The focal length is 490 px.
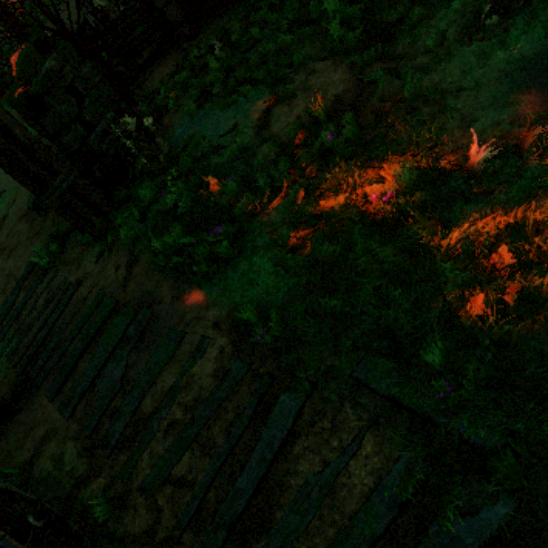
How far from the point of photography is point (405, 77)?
5096mm

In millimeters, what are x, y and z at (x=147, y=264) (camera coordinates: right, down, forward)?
(-1554, -99, 5896)

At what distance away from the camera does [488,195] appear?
3.88m

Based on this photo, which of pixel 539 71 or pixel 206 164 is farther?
pixel 206 164

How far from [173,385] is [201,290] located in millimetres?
1048

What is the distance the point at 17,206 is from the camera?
9805 millimetres

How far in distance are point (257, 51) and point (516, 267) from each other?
515cm

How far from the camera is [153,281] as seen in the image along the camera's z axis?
567cm

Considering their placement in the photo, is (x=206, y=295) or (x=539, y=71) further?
(x=206, y=295)

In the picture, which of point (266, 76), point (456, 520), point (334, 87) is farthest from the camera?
point (266, 76)

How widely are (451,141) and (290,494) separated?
9.88 ft

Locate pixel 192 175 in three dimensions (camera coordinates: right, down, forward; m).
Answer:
(-1.03, -1.16, 6.13)

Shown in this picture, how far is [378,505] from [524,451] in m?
0.85

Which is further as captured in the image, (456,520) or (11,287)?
(11,287)

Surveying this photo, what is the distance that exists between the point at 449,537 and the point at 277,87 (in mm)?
5274

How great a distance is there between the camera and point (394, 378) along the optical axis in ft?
11.3

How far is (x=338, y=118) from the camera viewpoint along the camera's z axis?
5377 millimetres

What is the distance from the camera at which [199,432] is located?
13.2 ft

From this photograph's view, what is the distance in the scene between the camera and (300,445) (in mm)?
3512

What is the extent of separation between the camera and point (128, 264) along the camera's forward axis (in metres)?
6.17

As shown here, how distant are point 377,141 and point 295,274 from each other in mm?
1432

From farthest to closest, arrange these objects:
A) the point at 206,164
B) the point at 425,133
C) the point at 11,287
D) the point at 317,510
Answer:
the point at 11,287 → the point at 206,164 → the point at 425,133 → the point at 317,510

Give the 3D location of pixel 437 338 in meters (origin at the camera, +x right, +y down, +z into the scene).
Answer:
(0.96, 0.41, 3.14)
